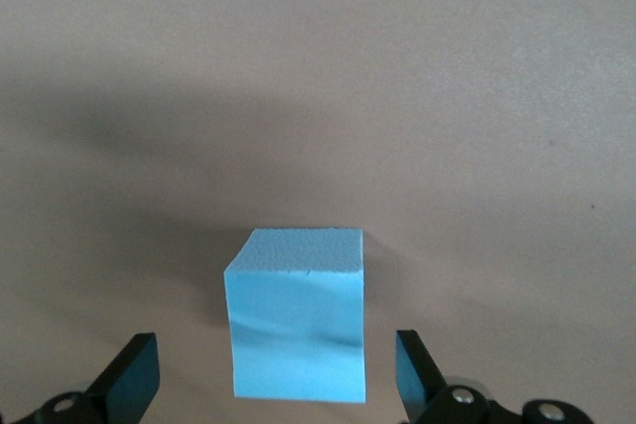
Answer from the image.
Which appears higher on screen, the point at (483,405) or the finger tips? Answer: the finger tips
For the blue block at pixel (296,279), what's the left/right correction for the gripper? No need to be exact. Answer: right 8 millimeters
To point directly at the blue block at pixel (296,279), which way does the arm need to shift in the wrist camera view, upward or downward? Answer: up
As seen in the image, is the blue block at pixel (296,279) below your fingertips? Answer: no
